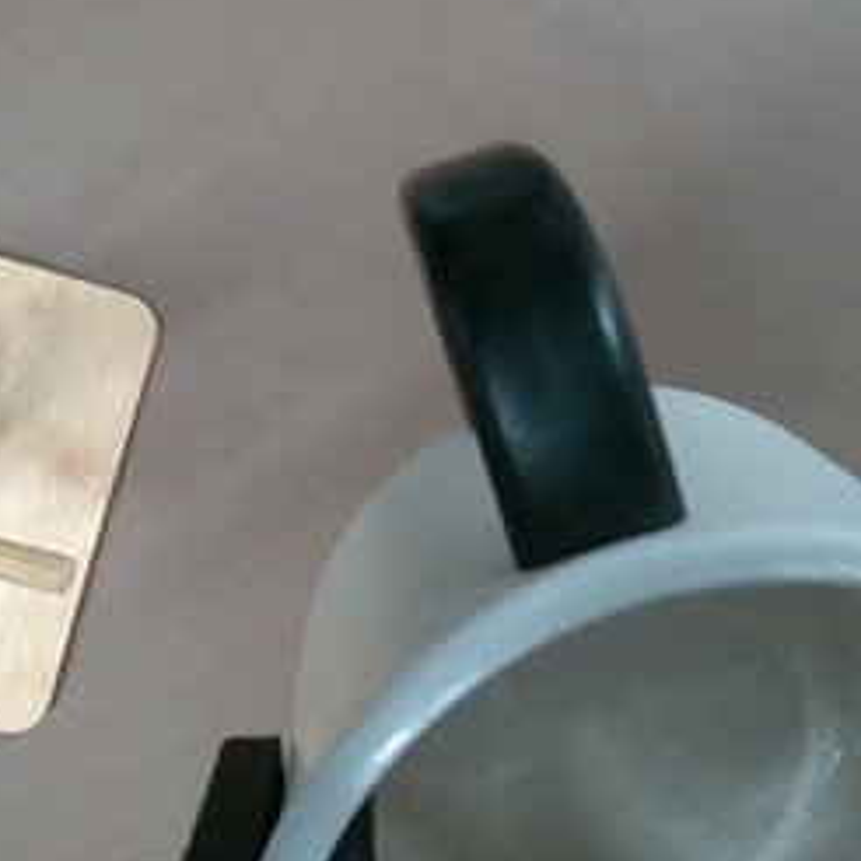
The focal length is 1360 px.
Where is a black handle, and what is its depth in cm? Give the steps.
Pixel: (540, 355)
Endpoints: (478, 151), (605, 543)
Size in pixels = √((605 − 478)² + (543 − 151)²) = 412 px
True size ≈ 3.9 cm
Depth = focal length × true size / size in pixels = 1360 × 3.9 / 412 = 12.9 cm
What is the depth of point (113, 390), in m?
0.48
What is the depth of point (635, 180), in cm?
51.0
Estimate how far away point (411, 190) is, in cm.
13.3
